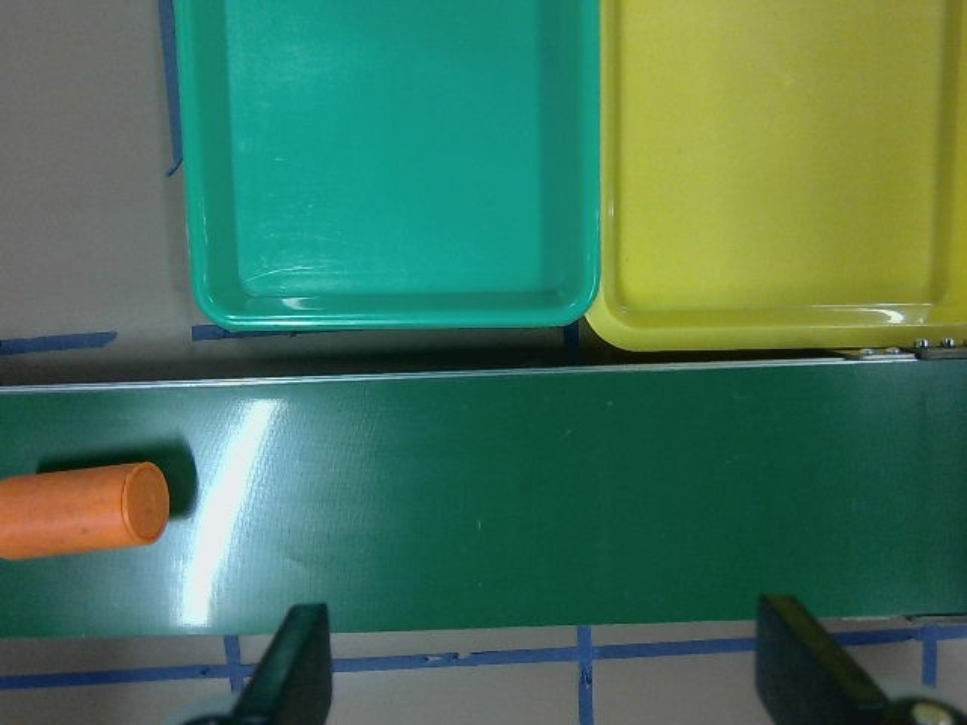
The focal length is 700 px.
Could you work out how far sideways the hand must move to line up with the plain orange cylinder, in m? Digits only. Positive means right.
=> -0.213
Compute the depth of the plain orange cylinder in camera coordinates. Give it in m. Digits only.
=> 0.375
